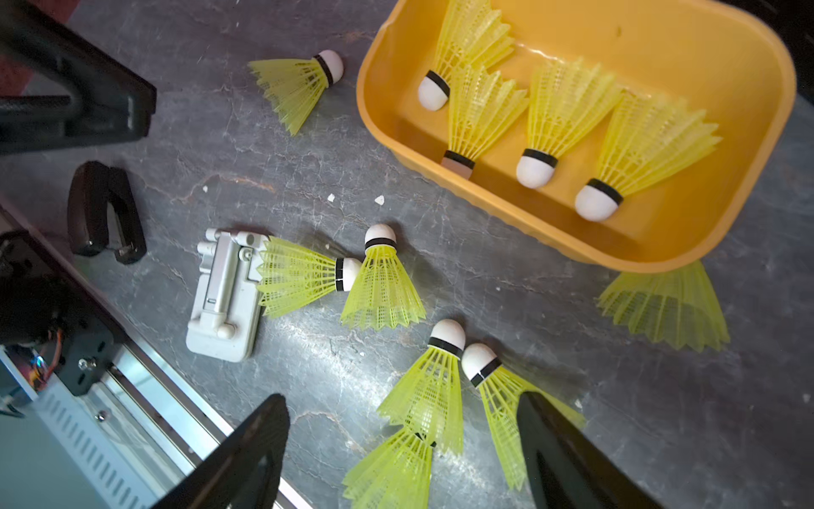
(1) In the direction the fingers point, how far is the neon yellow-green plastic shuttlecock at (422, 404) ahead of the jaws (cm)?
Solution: 7.8
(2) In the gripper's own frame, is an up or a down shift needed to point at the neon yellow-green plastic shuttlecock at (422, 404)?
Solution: down
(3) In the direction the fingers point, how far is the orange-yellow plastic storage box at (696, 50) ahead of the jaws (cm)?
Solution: 16.3
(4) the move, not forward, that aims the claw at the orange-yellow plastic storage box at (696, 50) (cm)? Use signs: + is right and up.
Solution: 19.4, 11.4
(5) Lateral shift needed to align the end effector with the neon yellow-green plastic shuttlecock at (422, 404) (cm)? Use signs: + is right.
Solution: 1.4
